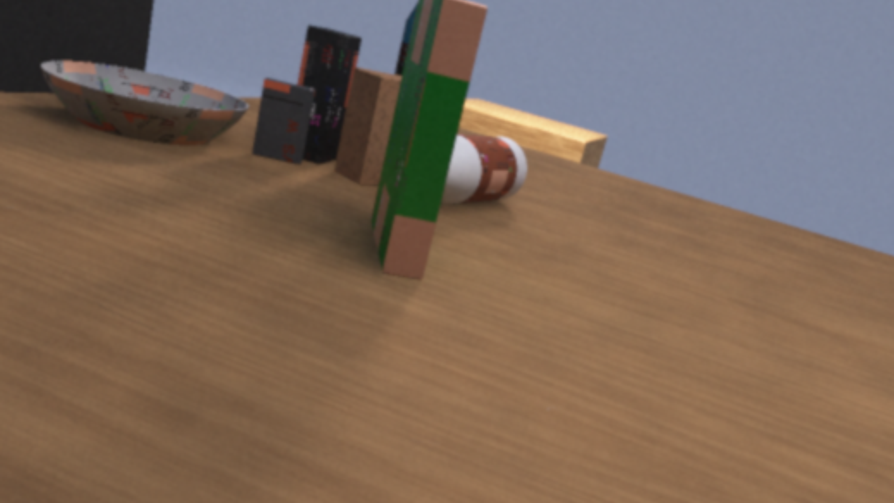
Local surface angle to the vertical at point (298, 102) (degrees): 0 deg
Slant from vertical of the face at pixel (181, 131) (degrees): 41 deg
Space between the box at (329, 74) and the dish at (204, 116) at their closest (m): 0.028 m
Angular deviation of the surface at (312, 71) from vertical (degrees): 0 deg
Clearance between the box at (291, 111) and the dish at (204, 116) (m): 0.009 m
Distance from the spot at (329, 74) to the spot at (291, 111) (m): 0.036 m
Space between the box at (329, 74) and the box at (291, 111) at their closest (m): 0.011 m
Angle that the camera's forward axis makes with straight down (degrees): 75 deg
